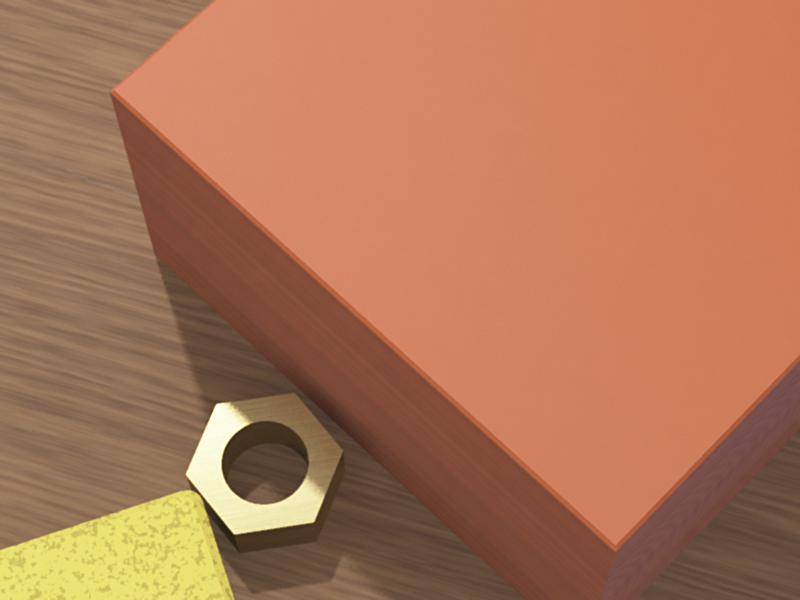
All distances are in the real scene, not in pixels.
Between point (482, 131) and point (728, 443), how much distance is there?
8.3 centimetres

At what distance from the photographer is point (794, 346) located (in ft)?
1.510

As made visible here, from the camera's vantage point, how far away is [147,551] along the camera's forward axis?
0.505 m

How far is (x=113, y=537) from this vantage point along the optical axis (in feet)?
1.662

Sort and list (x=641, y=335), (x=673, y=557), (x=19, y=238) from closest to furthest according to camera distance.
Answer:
(x=641, y=335)
(x=673, y=557)
(x=19, y=238)

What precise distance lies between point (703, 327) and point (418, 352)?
0.191 ft

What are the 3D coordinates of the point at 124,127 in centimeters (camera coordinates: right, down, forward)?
(-6.0, -3.8, 49.6)

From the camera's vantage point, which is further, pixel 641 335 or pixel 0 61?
pixel 0 61

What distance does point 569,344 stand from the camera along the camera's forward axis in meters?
0.461

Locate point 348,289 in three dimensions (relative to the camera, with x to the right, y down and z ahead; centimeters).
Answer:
(-1.1, -0.2, 46.6)

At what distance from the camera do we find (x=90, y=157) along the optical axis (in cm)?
57.8

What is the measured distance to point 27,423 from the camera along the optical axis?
0.551 metres

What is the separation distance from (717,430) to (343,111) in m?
0.104

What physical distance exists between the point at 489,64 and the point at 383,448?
3.93 inches

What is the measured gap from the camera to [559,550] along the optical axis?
47.7cm

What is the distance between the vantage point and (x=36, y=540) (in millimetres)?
508

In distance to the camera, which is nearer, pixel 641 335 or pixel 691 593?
pixel 641 335

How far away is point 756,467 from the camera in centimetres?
53.5

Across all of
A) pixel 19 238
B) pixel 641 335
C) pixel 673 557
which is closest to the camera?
pixel 641 335

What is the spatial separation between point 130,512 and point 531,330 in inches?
4.24

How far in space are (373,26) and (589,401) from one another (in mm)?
96

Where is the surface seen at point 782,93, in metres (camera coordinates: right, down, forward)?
(0.081, -0.044, 0.481)

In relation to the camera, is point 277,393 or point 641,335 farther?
point 277,393
